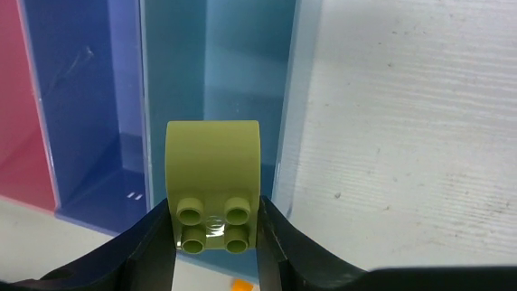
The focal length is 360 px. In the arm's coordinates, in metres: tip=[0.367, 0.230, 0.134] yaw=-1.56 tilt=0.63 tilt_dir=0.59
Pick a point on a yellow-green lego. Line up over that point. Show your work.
Yellow-green lego: pixel (212, 156)
Where the gripper would land: (217, 205)
Gap right in the picture ≈ 0.008 m
Gap up in the picture ≈ 0.029 m
Picture right, in the arm's axes = (cos(yaw), sin(yaw)) = (cos(-1.56), sin(-1.56)) = (0.011, -1.000)
Picture up, in the arm's axes = (-sin(yaw), cos(yaw)) = (1.000, 0.011)
Move = gap right × picture right + gap up × picture up = 0.008 × (0.011, -1.000) + 0.029 × (1.000, 0.011) = (0.029, -0.008) m
Target = tip + move = (0.367, 0.230) + (0.029, -0.008) = (0.396, 0.222) m
Distance to move = √(0.029² + (-0.008)²) = 0.030 m
Lined up before moving (within 0.02 m)? 0.030 ≥ 0.02, so no
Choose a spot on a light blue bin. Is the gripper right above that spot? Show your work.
Light blue bin: pixel (230, 7)
Where the gripper would land: (217, 205)
Gap right in the picture ≈ -0.030 m, after correcting for the viewing angle (in raw pixels, the point is right of the landing spot)
Gap up in the picture ≈ 0.080 m
Picture right, in the arm's axes = (cos(yaw), sin(yaw)) = (cos(-1.56), sin(-1.56)) = (0.011, -1.000)
Picture up, in the arm's axes = (-sin(yaw), cos(yaw)) = (1.000, 0.011)
Move = gap right × picture right + gap up × picture up = -0.030 × (0.011, -1.000) + 0.080 × (1.000, 0.011) = (0.080, 0.031) m
Target = tip + move = (0.367, 0.230) + (0.080, 0.031) = (0.447, 0.261) m
Distance to move = √(0.080² + 0.031²) = 0.086 m
Lined up (within 0.02 m)? 0.086 ≥ 0.02, so no
